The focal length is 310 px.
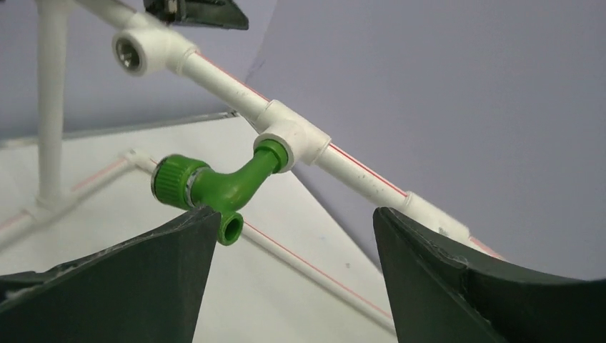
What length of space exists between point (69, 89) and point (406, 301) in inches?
28.79

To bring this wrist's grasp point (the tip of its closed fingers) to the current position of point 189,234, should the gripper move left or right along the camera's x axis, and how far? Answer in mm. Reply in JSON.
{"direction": "left", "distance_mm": 37}

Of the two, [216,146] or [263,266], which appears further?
[216,146]

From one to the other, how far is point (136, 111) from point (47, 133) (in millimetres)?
375

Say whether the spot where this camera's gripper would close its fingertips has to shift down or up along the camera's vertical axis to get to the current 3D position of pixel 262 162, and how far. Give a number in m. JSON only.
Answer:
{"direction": "up", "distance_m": 0.024}

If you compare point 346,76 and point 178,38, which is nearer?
point 178,38

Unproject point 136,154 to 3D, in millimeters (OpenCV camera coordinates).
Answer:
(-332, -31, 619)

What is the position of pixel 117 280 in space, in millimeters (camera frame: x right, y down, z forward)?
(-40, 24, 67)

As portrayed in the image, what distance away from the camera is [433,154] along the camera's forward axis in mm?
611

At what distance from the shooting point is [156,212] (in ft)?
1.914

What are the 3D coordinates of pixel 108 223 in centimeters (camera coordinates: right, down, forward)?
(-33.2, 9.2, 52.8)

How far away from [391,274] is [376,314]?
587 mm

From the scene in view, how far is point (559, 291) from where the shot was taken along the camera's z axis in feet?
0.153

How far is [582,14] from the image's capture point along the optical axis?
1.393 ft

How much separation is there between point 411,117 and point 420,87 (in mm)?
60

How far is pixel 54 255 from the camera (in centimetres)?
45.9

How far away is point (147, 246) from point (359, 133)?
0.653 metres

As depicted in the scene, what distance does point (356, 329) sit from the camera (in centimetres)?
60.8

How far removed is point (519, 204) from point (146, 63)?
1.983 feet

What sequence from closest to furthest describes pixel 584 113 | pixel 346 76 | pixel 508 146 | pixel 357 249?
1. pixel 584 113
2. pixel 508 146
3. pixel 346 76
4. pixel 357 249

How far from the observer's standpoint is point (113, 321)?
6.6 cm

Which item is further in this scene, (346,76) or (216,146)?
(216,146)

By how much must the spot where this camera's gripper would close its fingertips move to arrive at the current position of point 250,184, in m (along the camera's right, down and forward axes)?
(-0.032, -0.008, 0.063)

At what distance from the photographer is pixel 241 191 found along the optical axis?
0.204m

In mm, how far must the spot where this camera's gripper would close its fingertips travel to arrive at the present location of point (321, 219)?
637

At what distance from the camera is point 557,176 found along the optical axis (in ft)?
1.624

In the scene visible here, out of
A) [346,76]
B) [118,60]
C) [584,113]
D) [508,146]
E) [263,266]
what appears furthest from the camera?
[346,76]
